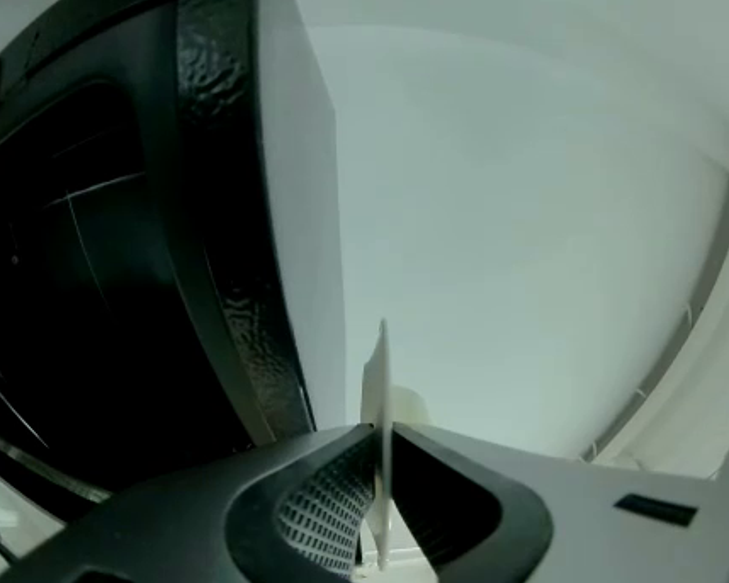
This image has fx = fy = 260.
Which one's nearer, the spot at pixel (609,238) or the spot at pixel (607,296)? It looks like the spot at pixel (609,238) is nearer.
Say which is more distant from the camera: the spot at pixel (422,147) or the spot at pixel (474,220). My answer is the spot at pixel (474,220).
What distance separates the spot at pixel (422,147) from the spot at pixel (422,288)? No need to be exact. Looks like 342 mm.
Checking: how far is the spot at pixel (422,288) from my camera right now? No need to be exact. Looks like 659 mm.
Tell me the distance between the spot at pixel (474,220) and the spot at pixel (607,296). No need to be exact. Approximately 664 mm.
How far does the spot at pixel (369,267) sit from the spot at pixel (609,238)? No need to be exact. 766 mm
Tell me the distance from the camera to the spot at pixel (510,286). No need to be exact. It's roughly 674 mm from the lens.
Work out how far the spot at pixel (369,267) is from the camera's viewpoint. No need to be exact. 621 mm or so.
